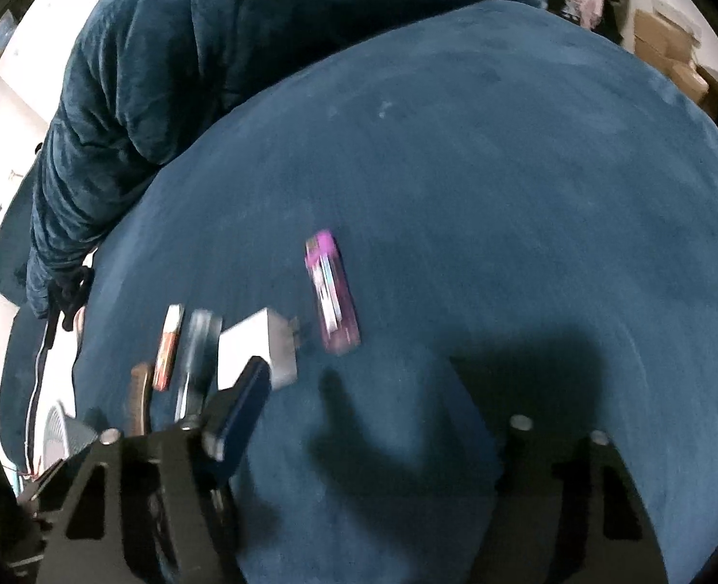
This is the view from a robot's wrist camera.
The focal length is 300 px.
- the depth at point (x=542, y=164)?
[A] 6.3 inches [B] 11.8 inches [C] 3.4 inches [D] 1.8 inches
- A
- Point (x=458, y=459) and point (x=241, y=162): which is further from the camera?
[A] point (x=458, y=459) [B] point (x=241, y=162)
- B
- What's the z-distance of point (x=444, y=218) from the camera?
[A] 6.9 inches [B] 10.4 inches [C] 15.6 inches [D] 23.4 inches
- A
- Who is nearer to the camera, point (x=326, y=536) or point (x=183, y=311)?
[A] point (x=183, y=311) [B] point (x=326, y=536)
- B
- Calculate the distance from point (x=326, y=536) to point (x=337, y=319).
[A] 7.3 inches [B] 5.1 inches [C] 3.6 inches
- B
- Checking: how far is point (x=337, y=319) from my camera right now?
[A] 15.8 inches [B] 24.6 inches [C] 6.6 inches [D] 10.2 inches
- C
